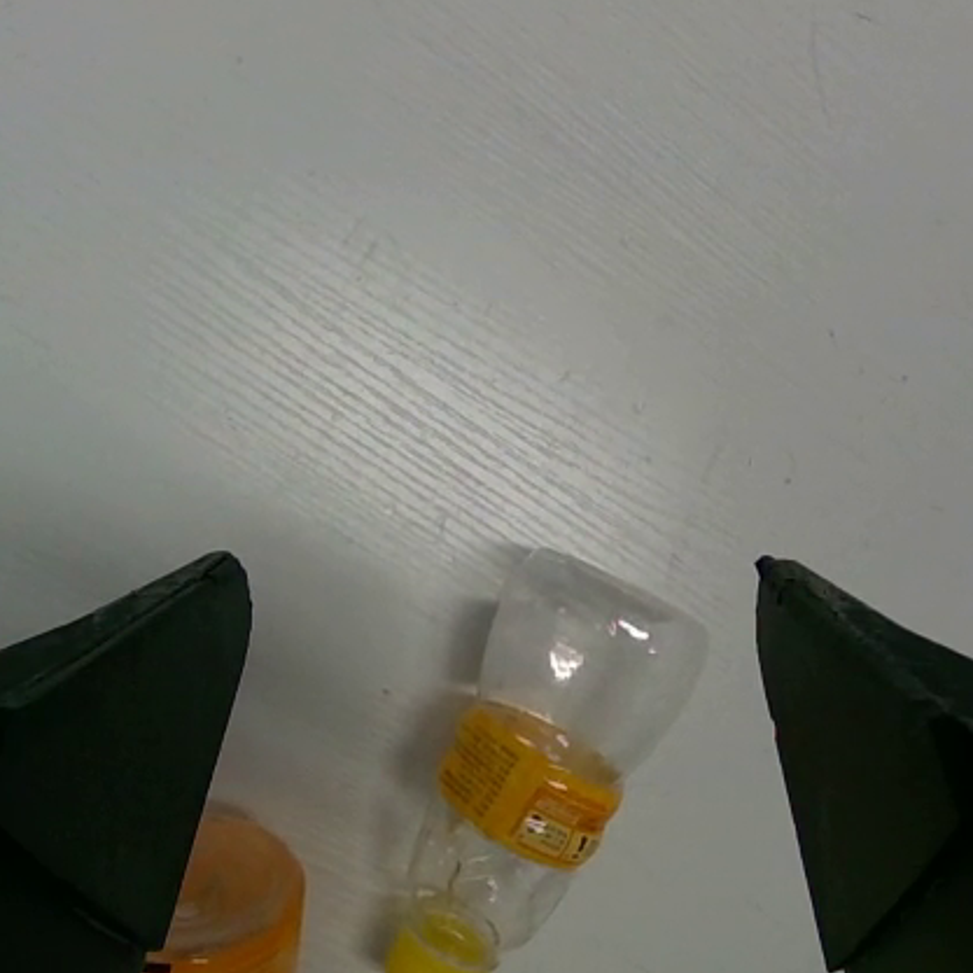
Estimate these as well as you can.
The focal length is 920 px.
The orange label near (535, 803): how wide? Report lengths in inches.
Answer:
2.0in
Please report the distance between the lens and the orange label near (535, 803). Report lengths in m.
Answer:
0.266m
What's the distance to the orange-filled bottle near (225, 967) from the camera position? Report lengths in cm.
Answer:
22.6cm
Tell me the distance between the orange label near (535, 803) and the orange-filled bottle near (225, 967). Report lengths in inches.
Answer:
3.6in
